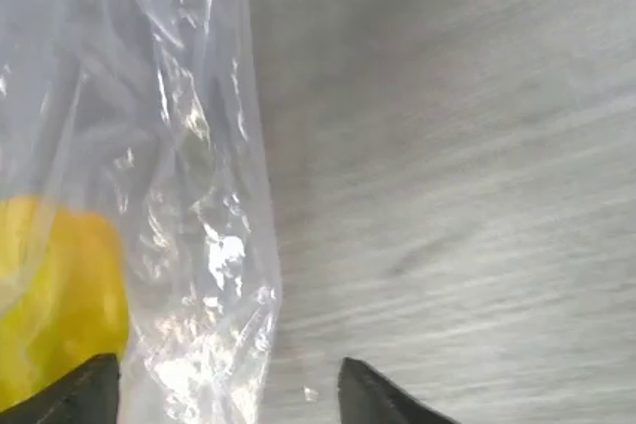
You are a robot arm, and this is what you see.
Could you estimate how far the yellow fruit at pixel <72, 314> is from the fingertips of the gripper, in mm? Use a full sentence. The distance separating the yellow fruit at pixel <72, 314> from the fingertips is 52 mm.
